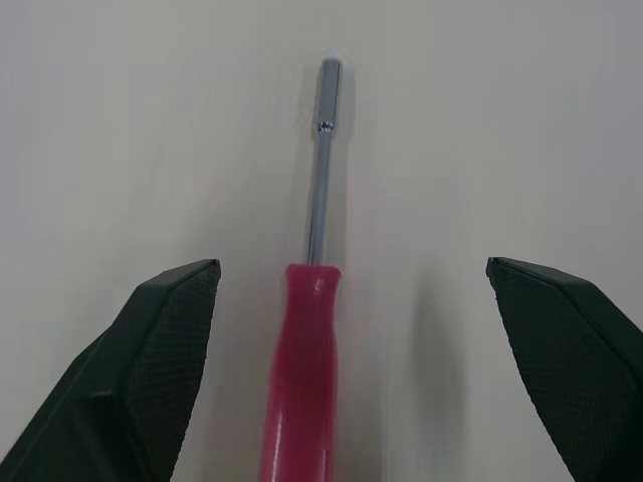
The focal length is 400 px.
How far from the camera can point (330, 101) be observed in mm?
160

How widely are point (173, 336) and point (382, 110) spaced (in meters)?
0.128

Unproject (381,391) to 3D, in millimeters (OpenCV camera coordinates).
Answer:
(19, 49, 129)

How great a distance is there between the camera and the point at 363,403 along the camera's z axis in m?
0.127

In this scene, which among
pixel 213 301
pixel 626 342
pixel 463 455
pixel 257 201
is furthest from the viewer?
pixel 257 201

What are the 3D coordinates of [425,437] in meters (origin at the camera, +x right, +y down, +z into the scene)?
(0.032, 0.062, 0.124)

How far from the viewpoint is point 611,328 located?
6.3cm

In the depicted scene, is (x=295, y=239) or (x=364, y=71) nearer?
(x=295, y=239)

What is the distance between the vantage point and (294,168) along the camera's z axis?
15.4cm

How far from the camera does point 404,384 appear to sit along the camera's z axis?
0.130 metres

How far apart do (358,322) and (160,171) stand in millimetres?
94

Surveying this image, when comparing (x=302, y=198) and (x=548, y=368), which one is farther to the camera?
(x=302, y=198)

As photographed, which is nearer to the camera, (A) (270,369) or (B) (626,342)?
(B) (626,342)

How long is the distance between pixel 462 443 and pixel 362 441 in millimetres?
31

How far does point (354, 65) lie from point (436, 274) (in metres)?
0.097

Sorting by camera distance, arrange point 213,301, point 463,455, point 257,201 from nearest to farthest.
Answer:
1. point 213,301
2. point 463,455
3. point 257,201

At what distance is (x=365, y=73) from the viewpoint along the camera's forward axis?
0.170m

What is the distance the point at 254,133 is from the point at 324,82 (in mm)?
36

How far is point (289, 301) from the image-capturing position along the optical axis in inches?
4.95

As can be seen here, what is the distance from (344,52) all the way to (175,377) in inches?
6.02

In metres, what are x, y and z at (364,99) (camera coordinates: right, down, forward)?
(0.017, -0.059, 0.166)

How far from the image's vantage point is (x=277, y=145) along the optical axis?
6.20 inches

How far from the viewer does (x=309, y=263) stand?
0.137 metres
